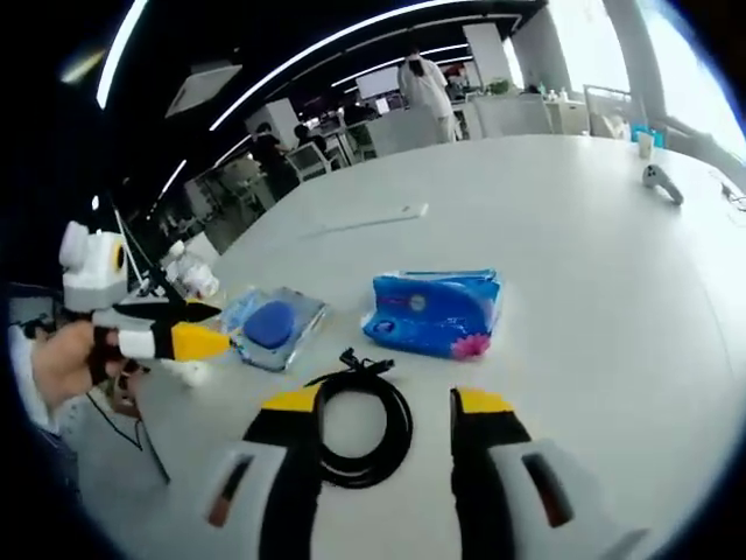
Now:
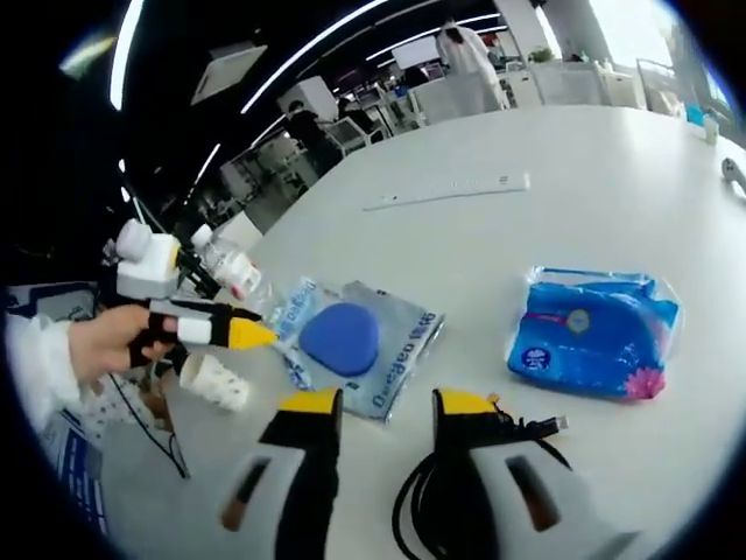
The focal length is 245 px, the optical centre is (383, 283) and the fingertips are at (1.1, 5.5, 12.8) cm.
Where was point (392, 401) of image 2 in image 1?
[290, 357]
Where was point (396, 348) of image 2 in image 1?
[301, 326]
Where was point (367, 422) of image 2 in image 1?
[277, 375]
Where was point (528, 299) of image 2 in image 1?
[374, 287]
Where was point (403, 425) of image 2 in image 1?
[298, 371]
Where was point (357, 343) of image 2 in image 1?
[278, 326]
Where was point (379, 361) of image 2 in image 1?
[291, 336]
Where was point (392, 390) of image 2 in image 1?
[292, 351]
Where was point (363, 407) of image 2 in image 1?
[276, 365]
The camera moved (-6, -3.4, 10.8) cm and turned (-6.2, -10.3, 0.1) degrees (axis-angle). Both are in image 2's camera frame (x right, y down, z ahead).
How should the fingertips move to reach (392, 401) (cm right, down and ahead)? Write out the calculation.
Match in image 1: (290, 357)
Lens distortion: small
Without the rotation = (290, 357) rotated by (6.2, 10.3, -0.1) degrees = (339, 326)
Disparity in y = 326 - 401 = -75 px
Pixels from centre = 326 - 283 = 43 px
Depth = (focal length · move down - pixels from centre · move ahead) / disparity = (245 · (-3.4) - 43 · 10.8) / (-75) = (-833 - 464.4) / (-75) = -1297.4 / (-75) = 17.3 cm
Right of the camera ≈ 0.7 cm
Down from the camera ≈ 9.1 cm
Offset = (right, down, depth) - fingertips = (0.7, 9.1, 17.3) - (1.1, 5.5, 12.8) = (-0.4, 3.6, 4.5) cm
If I closed now, would that point be between the fingertips? no
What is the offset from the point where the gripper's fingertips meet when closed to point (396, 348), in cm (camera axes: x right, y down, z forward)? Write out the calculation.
Match in image 1: (301, 326)
Lens distortion: small
Without the rotation = (301, 326) rotated by (6.2, 10.3, -0.1) degrees = (348, 298)
Disparity in y = 298 - 348 = -50 px
Pixels from centre = 298 - 283 = 15 px
Depth = (focal length · move down - pixels from centre · move ahead) / disparity = (245 · (-3.4) - 15 · 10.8) / (-50) = (-833 - 162) / (-50) = -995 / (-50) = 19.9 cm
Right of the camera = (x - centre x) · depth / focal length = (396 - 383) · 19.9 / 245 = 1.1 cm
Down from the camera = (y - centre y) · depth / focal length = (348 - 283) · 19.9 / 245 = 5.3 cm
Offset = (right, down, depth) - fingertips = (1.1, 5.3, 19.9) - (1.1, 5.5, 12.8) = (0.0, -0.2, 7.1) cm
If I closed now, would that point be between the fingertips? no
